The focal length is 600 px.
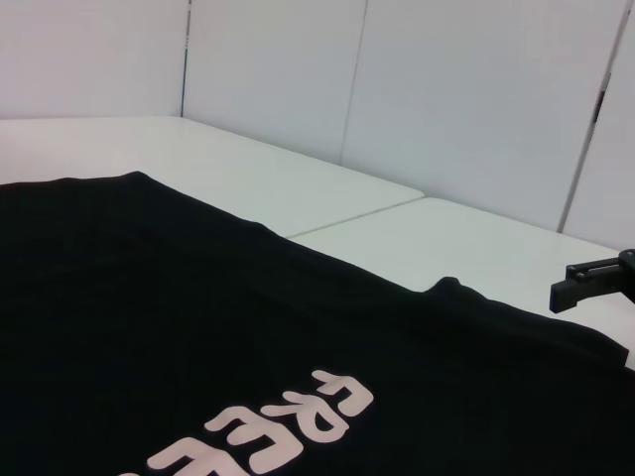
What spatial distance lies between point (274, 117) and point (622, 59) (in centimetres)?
54.0

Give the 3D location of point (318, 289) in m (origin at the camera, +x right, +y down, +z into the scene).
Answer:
(0.007, 0.041, 0.524)

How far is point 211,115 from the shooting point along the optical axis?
1129mm

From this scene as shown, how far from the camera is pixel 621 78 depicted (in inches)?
29.62

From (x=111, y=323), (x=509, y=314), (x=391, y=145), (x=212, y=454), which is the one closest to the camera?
(x=212, y=454)

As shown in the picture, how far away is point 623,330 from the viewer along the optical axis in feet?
1.804

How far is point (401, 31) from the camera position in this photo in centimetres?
89.5

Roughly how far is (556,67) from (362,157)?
1.018 ft

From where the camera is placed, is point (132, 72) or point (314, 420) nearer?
point (314, 420)

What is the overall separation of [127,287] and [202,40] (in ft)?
2.456

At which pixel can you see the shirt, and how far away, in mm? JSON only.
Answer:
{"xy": [198, 328], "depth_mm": 431}

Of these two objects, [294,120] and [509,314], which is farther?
[294,120]

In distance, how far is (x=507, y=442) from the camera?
1.186 feet

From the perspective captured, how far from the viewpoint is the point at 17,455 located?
294 mm

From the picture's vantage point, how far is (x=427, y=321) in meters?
0.486

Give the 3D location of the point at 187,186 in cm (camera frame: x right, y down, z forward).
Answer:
(-15.3, -6.8, 75.1)

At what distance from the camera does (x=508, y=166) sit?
0.850m

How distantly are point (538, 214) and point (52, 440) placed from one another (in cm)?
70.9
